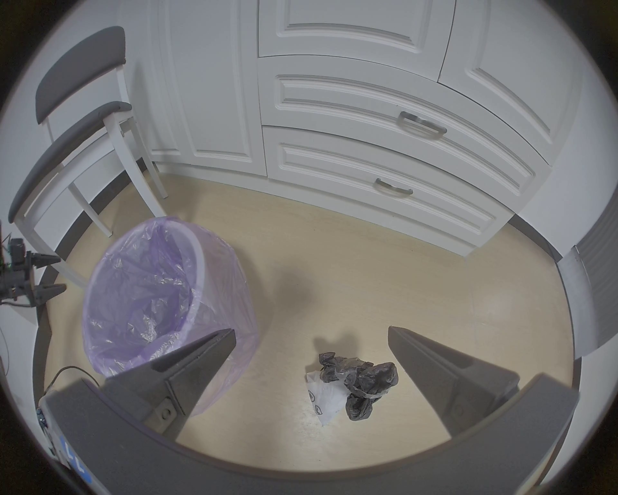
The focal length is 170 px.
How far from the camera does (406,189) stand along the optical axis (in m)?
0.408

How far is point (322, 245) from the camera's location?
49.6cm

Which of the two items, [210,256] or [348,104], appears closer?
[210,256]

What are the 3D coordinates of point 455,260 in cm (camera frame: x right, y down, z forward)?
(54.7, 4.6, 49.4)

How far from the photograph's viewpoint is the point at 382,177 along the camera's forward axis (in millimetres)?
411

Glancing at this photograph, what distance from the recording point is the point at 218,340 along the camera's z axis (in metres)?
0.072

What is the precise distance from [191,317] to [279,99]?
480 mm

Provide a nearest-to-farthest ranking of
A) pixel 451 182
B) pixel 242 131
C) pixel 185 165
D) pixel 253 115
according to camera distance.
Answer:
pixel 451 182 → pixel 253 115 → pixel 242 131 → pixel 185 165

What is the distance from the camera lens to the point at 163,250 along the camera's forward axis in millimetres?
217

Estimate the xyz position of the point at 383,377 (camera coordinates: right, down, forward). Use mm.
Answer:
(100, 173, 177)

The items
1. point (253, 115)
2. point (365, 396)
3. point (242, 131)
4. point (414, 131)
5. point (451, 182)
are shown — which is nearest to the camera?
point (365, 396)

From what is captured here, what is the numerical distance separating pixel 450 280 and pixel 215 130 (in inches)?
36.50

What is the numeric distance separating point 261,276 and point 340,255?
9.00 inches

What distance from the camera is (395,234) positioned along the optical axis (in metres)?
0.540

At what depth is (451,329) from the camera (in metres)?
0.355

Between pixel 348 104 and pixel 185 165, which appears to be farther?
pixel 185 165

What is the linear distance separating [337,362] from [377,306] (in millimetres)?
199

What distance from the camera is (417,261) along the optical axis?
483 mm

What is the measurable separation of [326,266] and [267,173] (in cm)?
36.7

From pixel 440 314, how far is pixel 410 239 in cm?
26.8

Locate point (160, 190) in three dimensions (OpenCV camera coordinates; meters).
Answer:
(-0.658, -0.254, 0.563)

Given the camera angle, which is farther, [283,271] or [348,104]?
[283,271]

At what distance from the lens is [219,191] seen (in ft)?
2.048
